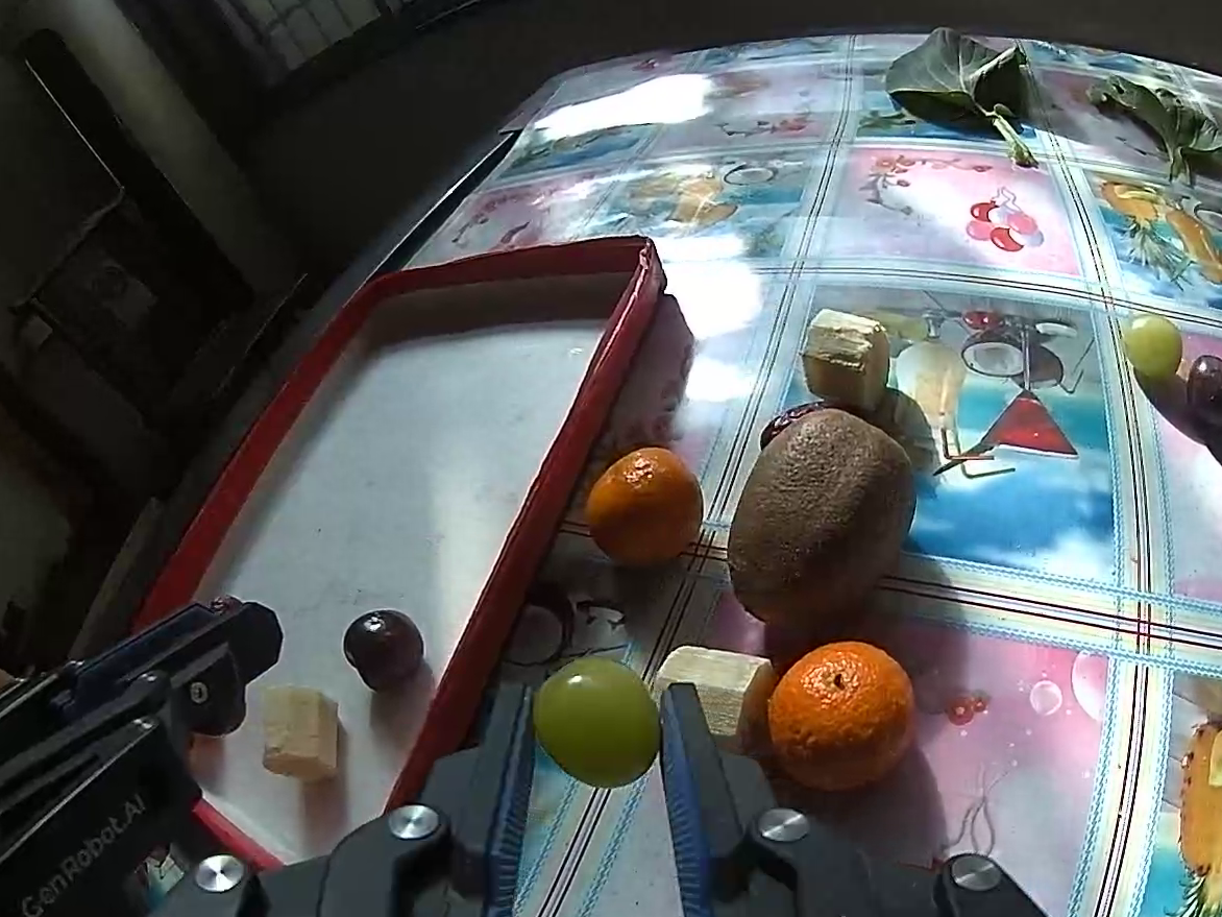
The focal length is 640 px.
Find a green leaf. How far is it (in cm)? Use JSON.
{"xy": [955, 83], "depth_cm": 30.1}
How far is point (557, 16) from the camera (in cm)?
98.7
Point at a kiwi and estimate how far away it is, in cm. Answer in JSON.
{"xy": [822, 517], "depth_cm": 15.1}
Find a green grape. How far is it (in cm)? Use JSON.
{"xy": [596, 715], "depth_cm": 11.5}
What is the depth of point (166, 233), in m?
1.29
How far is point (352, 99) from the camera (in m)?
1.27
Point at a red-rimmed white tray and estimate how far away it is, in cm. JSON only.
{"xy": [411, 471], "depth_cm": 27.4}
